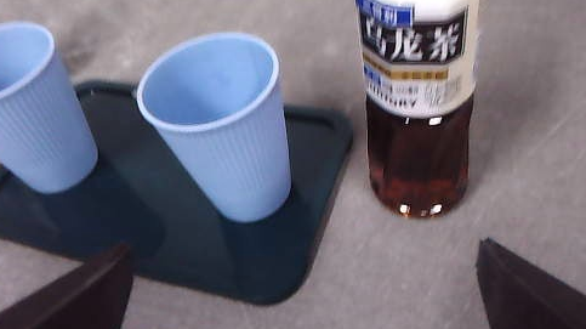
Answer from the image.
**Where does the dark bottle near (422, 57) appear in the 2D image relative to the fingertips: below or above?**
Above.

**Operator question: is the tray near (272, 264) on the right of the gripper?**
Nope.

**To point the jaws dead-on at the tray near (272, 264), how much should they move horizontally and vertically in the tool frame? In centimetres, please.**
2.1 centimetres left / 13.3 centimetres down.

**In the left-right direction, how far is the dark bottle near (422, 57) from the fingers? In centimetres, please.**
5.5 centimetres right.

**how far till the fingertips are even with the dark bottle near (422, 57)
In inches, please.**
5.8 inches.

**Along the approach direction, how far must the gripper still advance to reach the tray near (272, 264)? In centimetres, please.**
18.7 centimetres.

